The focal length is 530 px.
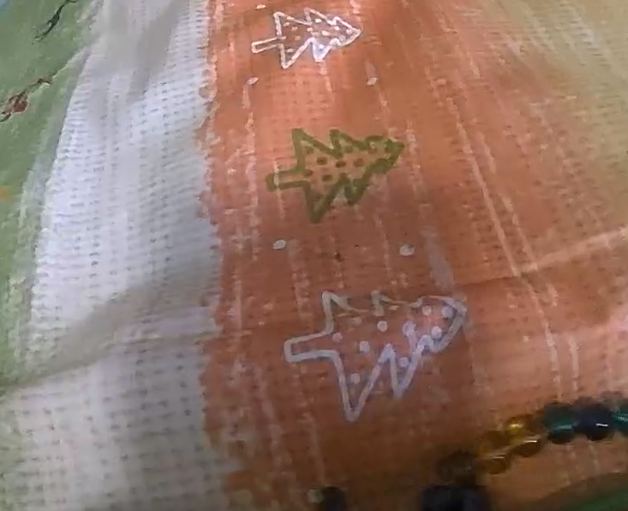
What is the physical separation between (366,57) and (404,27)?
2.3cm

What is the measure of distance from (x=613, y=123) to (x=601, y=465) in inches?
4.16

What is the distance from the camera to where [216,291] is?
0.140 metres

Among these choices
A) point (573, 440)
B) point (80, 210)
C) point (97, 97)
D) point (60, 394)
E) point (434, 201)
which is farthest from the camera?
point (97, 97)

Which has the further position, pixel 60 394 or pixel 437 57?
pixel 437 57

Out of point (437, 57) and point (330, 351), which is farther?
point (437, 57)

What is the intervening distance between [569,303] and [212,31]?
0.180m

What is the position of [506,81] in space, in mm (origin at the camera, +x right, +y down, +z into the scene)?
(62, -62, 164)

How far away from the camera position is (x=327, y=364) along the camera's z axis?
115 millimetres

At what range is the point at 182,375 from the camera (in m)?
0.119

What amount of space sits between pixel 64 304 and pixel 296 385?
0.279 feet

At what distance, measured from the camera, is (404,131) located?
162 mm

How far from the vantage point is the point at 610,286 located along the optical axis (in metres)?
0.115

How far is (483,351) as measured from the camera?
0.113 metres

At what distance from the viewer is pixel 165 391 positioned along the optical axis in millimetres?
118

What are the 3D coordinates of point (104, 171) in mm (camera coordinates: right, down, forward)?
(-76, -33, 180)

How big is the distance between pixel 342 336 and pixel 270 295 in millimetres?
25

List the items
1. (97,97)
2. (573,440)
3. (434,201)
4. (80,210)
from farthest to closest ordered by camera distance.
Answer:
(97,97), (80,210), (434,201), (573,440)

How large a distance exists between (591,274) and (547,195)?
2.8 centimetres

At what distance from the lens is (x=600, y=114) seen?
0.147m

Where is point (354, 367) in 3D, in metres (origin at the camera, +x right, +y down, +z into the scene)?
(0.009, 0.025, 0.115)

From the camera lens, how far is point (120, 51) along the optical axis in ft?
0.731

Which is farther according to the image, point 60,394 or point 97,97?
point 97,97
